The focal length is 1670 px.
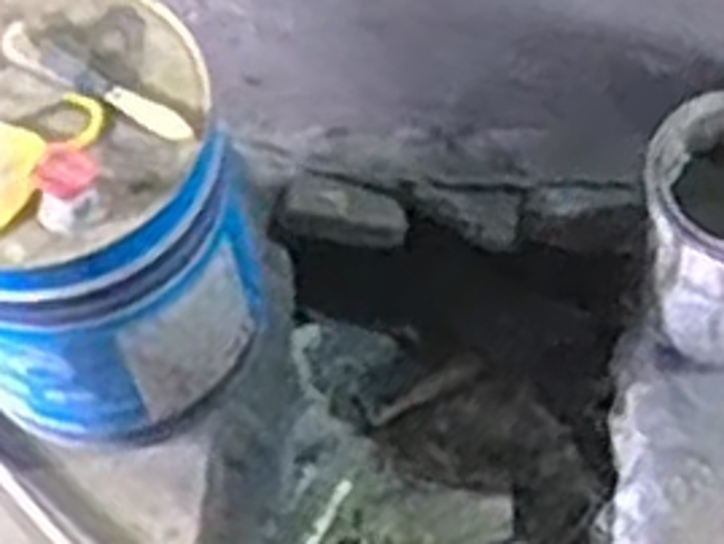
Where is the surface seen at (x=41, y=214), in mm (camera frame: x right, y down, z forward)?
(-234, -42, 1242)

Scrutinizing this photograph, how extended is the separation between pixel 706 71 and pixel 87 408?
0.65 m

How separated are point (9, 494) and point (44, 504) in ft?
0.12

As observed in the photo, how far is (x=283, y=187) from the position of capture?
169.3 centimetres

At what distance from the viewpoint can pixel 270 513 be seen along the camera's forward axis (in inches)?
65.85

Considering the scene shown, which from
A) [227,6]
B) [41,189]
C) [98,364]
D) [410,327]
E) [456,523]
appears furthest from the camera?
[410,327]

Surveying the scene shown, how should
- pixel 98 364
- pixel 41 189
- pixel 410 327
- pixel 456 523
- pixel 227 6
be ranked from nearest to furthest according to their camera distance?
pixel 41 189
pixel 98 364
pixel 227 6
pixel 456 523
pixel 410 327

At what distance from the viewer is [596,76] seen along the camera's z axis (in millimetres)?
1579

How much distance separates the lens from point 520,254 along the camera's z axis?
5.857 feet

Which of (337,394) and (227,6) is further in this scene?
(337,394)

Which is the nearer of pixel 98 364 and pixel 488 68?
pixel 98 364

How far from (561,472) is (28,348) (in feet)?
2.18

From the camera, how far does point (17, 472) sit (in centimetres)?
153.7

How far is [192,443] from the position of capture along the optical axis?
5.132 ft

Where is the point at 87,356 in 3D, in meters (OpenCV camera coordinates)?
(-0.220, 0.068, 1.360)

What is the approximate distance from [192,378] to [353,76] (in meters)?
0.36

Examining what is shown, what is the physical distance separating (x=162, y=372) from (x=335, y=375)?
0.50 m

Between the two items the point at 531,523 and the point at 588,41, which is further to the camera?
the point at 531,523

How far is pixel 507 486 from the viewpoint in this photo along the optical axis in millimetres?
1764

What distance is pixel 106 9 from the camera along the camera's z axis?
1.32 m

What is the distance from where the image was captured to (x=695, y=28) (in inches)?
59.26

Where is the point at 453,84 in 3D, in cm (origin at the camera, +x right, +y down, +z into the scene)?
(8.8, -18.1, 160.7)

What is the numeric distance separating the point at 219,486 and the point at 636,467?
0.39 m
